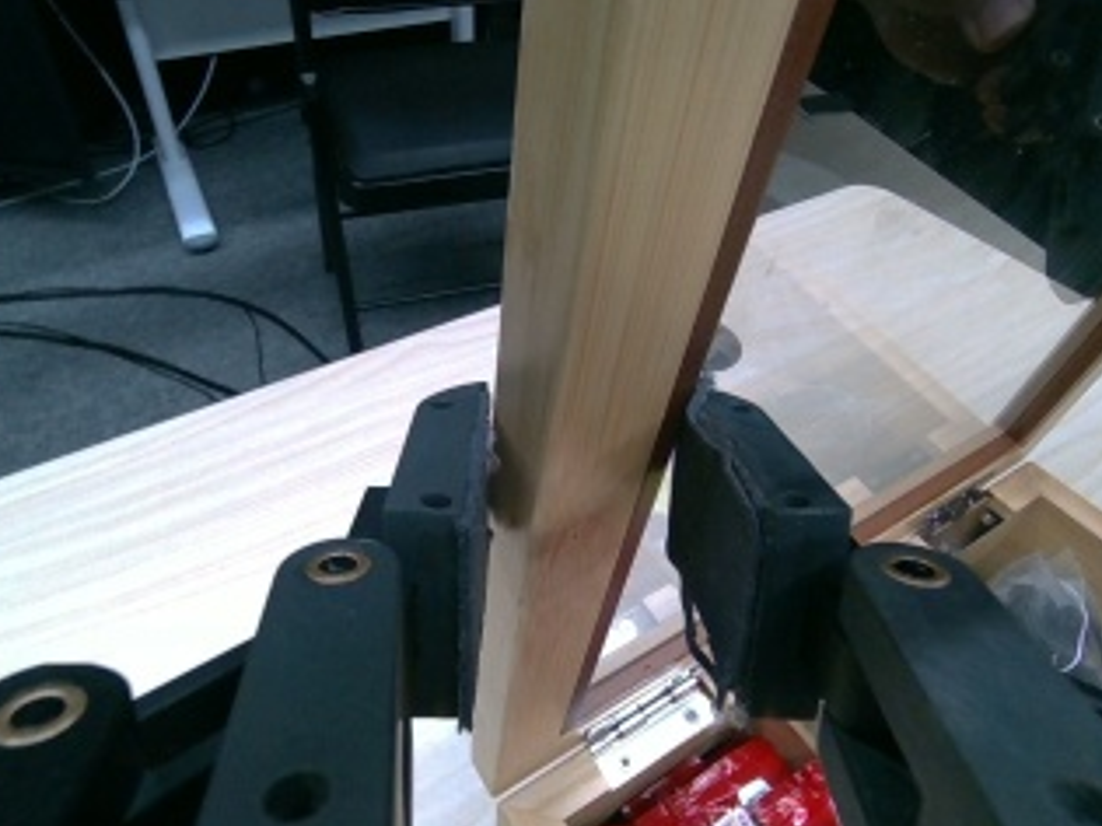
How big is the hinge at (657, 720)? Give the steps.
Real size ~ 3.6 cm
Endpoints: (597, 761), (702, 691)
Size in the image = sqrt((702 - 597)**2 + (761 - 691)**2) = 126 px
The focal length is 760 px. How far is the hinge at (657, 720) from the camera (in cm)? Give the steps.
Distance from the camera = focal length * real size / size in the image = 760 * 3.6 / 126 = 21.7 cm
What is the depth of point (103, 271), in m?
1.526
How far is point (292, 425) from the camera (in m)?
0.380
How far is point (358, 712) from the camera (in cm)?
5.3
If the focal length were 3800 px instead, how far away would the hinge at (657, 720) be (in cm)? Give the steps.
Distance from the camera = focal length * real size / size in the image = 3800 * 3.6 / 126 = 108.6 cm
